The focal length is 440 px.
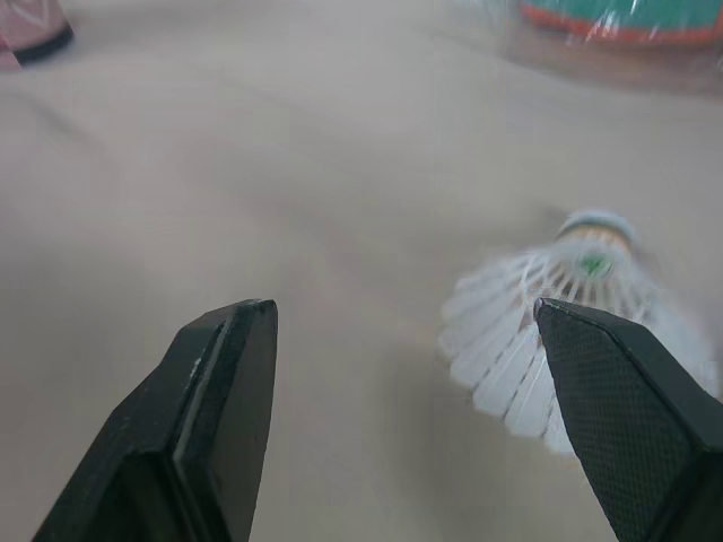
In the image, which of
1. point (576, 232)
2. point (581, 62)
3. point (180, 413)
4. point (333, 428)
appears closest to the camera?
point (180, 413)

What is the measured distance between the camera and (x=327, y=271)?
0.501ft

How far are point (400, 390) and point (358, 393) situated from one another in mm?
12

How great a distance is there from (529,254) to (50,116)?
0.769 ft

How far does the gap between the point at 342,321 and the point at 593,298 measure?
83mm

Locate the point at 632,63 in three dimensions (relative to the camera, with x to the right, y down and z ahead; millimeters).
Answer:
(141, -108, 227)

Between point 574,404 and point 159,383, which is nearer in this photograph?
point 159,383

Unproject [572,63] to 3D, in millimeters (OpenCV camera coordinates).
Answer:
(112, -110, 231)

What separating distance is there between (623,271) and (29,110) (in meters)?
0.279

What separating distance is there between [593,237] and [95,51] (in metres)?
0.286

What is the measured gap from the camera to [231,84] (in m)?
0.233

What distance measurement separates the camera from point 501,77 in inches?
9.29

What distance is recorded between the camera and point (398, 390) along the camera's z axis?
126 millimetres

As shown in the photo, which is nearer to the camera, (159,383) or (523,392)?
(159,383)

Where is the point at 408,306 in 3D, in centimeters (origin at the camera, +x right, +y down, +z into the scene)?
(1.5, 1.2, 14.5)

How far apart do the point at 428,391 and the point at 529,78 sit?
0.189m

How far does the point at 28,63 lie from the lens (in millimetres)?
247

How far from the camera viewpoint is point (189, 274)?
153mm

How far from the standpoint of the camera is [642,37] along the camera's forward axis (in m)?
0.217

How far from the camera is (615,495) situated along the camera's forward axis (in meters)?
0.070

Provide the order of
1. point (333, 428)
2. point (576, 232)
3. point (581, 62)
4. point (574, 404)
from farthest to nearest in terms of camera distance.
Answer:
1. point (581, 62)
2. point (576, 232)
3. point (333, 428)
4. point (574, 404)

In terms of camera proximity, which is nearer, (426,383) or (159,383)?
(159,383)

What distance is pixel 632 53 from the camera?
225mm
